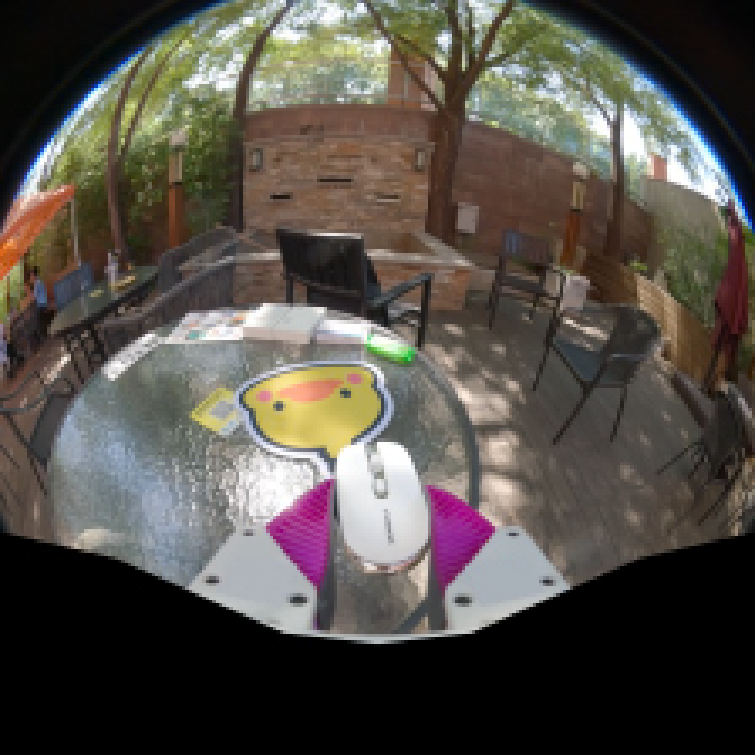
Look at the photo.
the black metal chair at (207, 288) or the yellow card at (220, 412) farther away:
The black metal chair.
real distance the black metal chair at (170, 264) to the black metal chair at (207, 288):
132.4 cm.
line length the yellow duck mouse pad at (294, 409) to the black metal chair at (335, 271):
75.7 cm.
